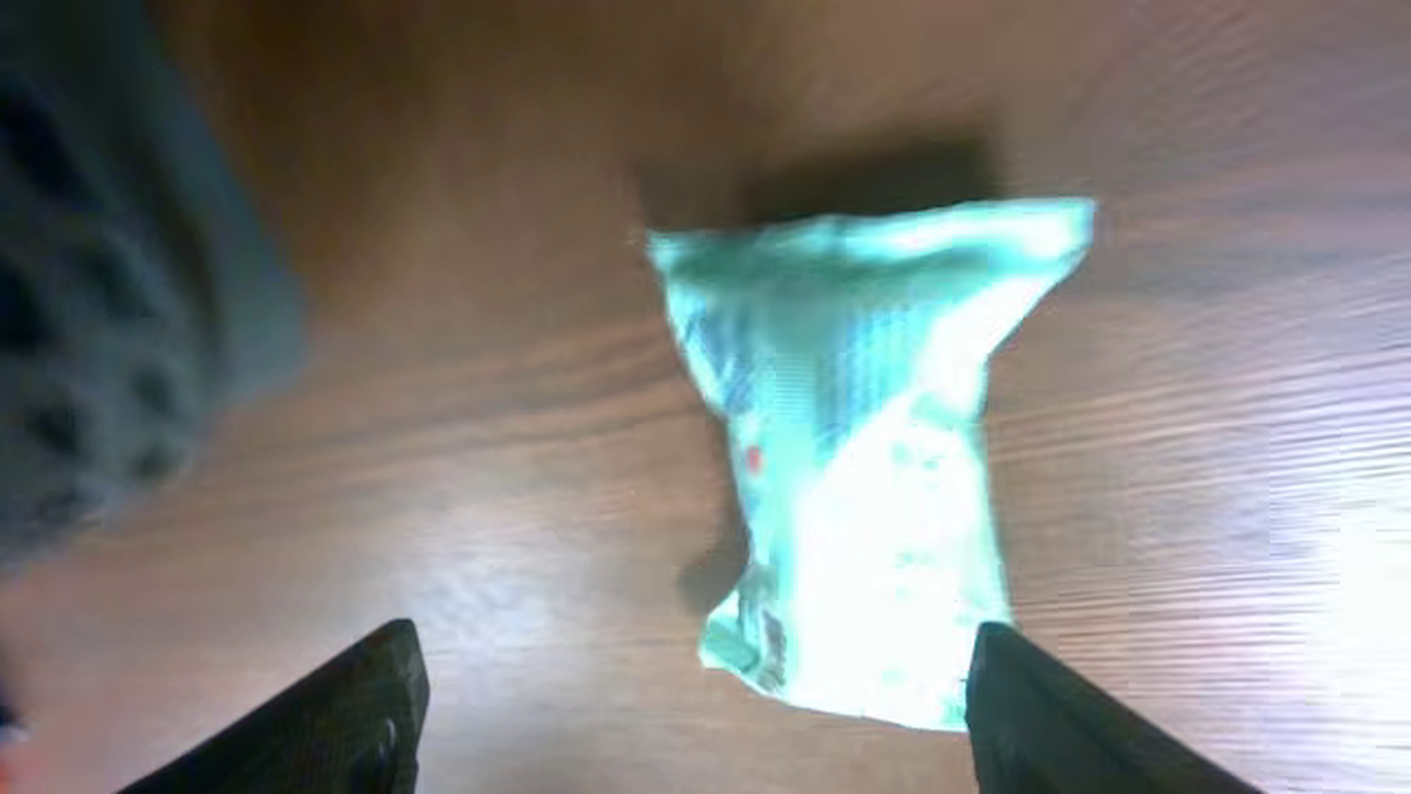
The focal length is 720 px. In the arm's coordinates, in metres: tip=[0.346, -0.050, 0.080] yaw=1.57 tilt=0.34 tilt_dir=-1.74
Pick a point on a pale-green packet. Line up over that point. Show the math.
Pale-green packet: at (869, 508)
Going straight down, the gripper lands at: (789, 480)
Error right in the image ≈ 0.015 m
Error up in the image ≈ -0.004 m
Image right, in the arm's axes = (cos(yaw), sin(yaw)) = (cos(1.57), sin(1.57)) = (0.001, 1.000)
Image up, in the arm's axes = (-sin(yaw), cos(yaw)) = (-1.000, 0.001)
Move = error right × image right + error up × image up = 0.015 × (0.001, 1.000) + (-0.004) × (-1.000, 0.001) = (0.004, 0.015) m
New position = tip + move = (0.346, -0.050) + (0.004, 0.015) = (0.350, -0.035) m
Distance to move = √(0.004² + 0.015²) = 0.016 m
Lined up to begin with (within 0.02 m)? 0.016 < 0.02, so yes
